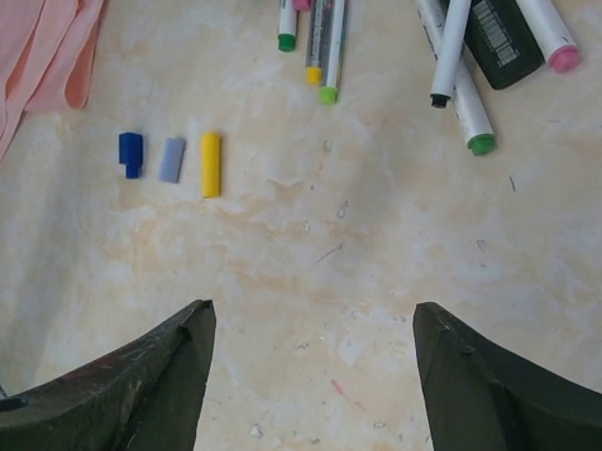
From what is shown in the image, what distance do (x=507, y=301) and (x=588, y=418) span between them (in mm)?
171

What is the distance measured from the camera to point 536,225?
0.217m

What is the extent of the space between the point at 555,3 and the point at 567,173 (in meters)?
0.078

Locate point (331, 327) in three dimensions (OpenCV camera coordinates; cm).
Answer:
(1.8, 5.7, 27.5)

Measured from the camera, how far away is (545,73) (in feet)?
0.720

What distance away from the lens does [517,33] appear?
0.218m

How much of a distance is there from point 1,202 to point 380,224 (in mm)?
413

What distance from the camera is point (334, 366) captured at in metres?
0.272

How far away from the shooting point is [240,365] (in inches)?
12.25

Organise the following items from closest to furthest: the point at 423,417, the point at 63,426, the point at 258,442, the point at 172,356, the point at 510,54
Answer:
the point at 63,426 → the point at 172,356 → the point at 510,54 → the point at 423,417 → the point at 258,442

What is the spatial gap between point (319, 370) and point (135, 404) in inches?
7.91

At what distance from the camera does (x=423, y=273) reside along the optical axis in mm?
246

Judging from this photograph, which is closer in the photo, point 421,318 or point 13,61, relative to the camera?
point 421,318

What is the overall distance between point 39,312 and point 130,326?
130mm

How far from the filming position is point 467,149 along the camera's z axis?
238 mm

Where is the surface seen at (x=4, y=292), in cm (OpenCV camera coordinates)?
(-28.6, 6.5, 48.9)

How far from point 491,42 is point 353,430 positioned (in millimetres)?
206

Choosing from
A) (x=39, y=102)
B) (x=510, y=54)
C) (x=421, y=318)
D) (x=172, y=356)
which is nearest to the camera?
(x=172, y=356)

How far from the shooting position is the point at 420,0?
246 mm

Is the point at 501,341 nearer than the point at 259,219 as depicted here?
Yes

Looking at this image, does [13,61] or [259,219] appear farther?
[13,61]

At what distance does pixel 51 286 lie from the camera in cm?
44.2

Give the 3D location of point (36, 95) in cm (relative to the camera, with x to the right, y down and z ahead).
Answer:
(-24.1, -11.8, 46.7)
